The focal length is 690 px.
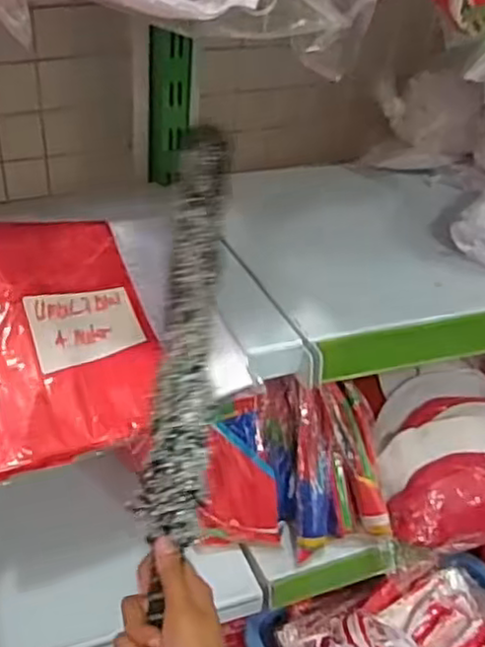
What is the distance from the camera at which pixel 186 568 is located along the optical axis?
0.465 meters

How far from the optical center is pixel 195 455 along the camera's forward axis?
48.8cm

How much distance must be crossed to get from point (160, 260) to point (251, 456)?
291 mm

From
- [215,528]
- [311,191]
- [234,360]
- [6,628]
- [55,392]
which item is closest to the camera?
[55,392]

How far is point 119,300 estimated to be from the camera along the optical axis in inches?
22.10

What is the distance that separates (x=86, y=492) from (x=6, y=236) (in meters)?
0.534

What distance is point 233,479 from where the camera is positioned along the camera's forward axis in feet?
2.576

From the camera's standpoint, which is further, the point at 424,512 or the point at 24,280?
the point at 424,512

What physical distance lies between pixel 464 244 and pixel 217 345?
1.001 ft

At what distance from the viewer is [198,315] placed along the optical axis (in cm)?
53.8

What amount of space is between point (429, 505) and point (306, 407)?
0.601ft

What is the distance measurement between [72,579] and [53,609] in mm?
49

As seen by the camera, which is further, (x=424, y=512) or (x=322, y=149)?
(x=322, y=149)

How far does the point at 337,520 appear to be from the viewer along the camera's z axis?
81.6 centimetres

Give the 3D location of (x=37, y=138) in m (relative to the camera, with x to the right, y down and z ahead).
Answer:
(-0.230, -0.205, 0.781)

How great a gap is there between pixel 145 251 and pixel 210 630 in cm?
31.8

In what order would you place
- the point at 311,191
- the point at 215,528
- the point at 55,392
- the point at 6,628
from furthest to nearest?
1. the point at 311,191
2. the point at 215,528
3. the point at 6,628
4. the point at 55,392

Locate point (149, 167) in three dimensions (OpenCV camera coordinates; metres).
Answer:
(-0.113, -0.183, 0.841)

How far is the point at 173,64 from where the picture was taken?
766 millimetres

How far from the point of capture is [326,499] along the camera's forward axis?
2.619 ft

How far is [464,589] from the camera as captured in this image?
0.956 meters

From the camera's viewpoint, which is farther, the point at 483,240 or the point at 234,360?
the point at 483,240

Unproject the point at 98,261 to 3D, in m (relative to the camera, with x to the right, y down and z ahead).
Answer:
(-0.119, -0.050, 0.567)
